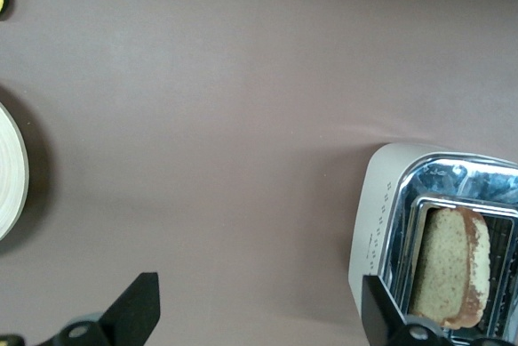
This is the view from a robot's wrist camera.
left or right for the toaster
Right.
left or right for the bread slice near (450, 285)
Right.
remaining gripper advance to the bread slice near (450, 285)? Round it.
0.14 m.
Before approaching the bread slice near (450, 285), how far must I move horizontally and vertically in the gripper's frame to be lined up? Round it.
Right 0.16 m, then down 0.08 m.
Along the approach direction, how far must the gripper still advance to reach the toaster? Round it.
0.18 m.
